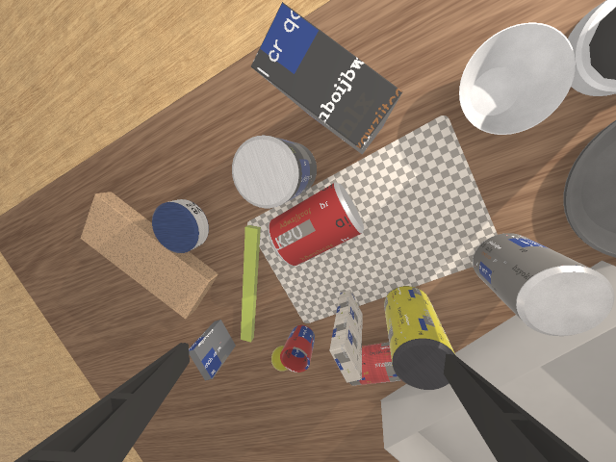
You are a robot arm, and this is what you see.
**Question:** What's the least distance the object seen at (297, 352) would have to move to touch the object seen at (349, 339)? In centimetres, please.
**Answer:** 7.3

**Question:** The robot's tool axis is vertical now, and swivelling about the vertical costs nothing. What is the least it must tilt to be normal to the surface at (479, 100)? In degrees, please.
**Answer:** 0

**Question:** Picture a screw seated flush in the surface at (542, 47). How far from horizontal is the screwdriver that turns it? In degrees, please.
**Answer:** 31

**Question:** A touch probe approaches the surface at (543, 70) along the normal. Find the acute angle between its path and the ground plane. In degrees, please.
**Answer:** 32

